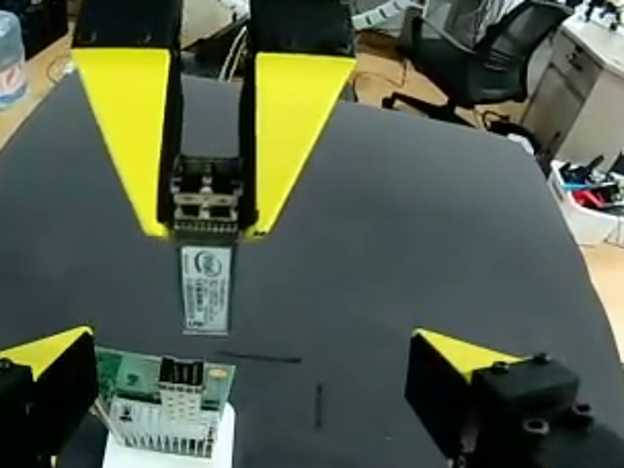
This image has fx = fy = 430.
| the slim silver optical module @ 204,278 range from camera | 100 millimeters |
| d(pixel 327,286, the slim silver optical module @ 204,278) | 270 millimeters |
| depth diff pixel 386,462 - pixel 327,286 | -91 millimeters |
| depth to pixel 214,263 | 96 millimeters |
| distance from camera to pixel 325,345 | 327 millimeters |
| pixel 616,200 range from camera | 1629 millimeters |
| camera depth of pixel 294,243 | 388 millimeters |
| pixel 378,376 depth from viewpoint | 319 millimeters |
